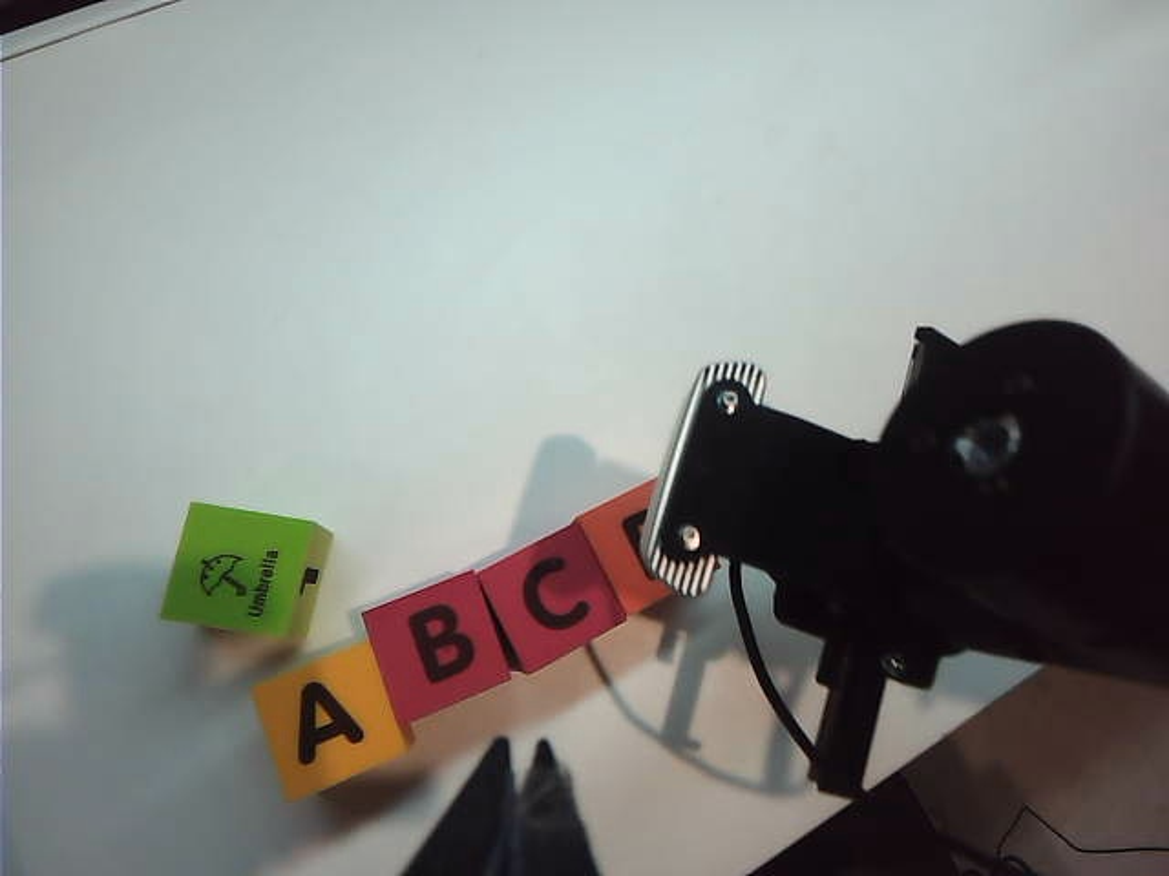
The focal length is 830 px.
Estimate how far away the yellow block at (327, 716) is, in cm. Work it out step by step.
True span ≈ 4.8 cm
Edge pixels: (305, 665), (353, 774)
Apparent span = √((353 − 305)² + (774 − 665)²) = 119 px
Depth = focal length × true span / apparent span = 830 × 4.8 / 119 = 33.5 cm
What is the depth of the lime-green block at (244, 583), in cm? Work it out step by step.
True span ≈ 4.9 cm
Edge pixels: (236, 631), (257, 514)
Apparent span = √((257 − 236)² + (631 − 514)²) = 119 px
Depth = focal length × true span / apparent span = 830 × 4.9 / 119 = 34.2 cm
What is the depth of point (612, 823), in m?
0.398
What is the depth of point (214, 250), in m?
0.434
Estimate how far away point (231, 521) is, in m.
0.357
